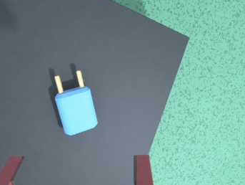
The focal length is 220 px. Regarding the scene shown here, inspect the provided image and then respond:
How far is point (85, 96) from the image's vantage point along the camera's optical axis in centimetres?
20.4

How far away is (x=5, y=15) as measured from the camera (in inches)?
7.06

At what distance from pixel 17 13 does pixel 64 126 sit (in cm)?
10.2

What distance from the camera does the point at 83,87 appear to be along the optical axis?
0.206 meters

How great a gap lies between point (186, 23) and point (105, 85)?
7.69 inches

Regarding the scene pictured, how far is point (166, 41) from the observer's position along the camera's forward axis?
0.237m

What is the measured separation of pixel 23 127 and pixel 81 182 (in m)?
0.085

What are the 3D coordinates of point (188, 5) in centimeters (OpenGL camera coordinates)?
(10.3, 13.4, -33.8)

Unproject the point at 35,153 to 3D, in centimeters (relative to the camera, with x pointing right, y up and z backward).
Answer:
(-8.1, -5.7, -21.4)

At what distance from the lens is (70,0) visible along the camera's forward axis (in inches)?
7.63

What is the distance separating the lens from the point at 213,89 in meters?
0.395

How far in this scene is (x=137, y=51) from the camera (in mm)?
228

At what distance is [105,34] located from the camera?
0.695 feet
